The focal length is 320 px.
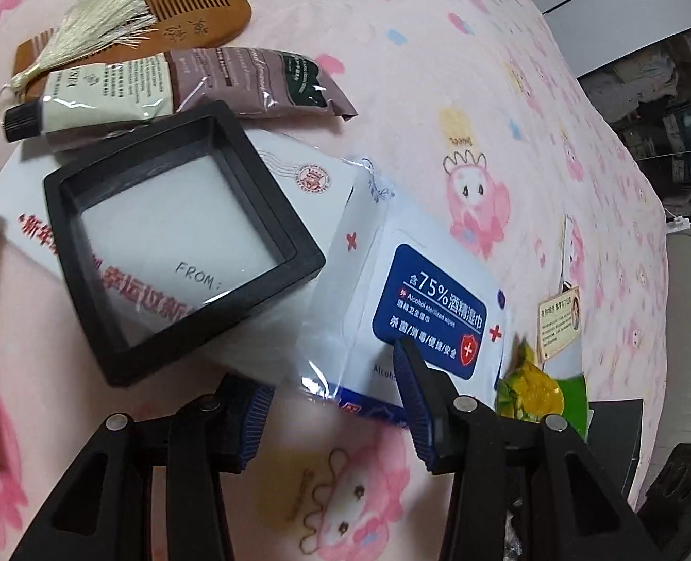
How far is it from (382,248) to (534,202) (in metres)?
0.198

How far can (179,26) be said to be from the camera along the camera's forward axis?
0.091 meters

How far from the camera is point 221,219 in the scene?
102mm

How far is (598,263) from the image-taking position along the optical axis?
367mm

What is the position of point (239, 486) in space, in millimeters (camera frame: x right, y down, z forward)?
(-40, 81, 99)

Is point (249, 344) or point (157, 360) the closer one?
point (157, 360)

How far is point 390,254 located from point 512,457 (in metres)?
0.094

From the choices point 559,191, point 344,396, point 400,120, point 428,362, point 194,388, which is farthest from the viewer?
point 559,191

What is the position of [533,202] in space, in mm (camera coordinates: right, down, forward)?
(168, -67, 241)

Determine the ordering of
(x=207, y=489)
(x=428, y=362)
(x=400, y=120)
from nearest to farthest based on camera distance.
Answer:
(x=207, y=489)
(x=428, y=362)
(x=400, y=120)

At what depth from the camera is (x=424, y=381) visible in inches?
3.63

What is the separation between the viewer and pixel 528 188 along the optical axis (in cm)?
23.8

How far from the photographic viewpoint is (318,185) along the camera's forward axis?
12.0 cm

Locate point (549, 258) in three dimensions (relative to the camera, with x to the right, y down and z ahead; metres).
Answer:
(0.191, -0.018, 0.252)

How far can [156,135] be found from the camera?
3.16 inches

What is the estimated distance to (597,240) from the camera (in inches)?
14.82

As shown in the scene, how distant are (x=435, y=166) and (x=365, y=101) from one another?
56mm

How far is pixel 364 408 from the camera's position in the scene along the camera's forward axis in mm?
121

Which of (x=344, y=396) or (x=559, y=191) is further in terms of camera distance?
(x=559, y=191)

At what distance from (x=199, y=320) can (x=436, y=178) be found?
150 millimetres

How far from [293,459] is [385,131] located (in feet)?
0.536

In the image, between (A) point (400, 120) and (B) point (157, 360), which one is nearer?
(B) point (157, 360)

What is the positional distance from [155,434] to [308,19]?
7.93 inches
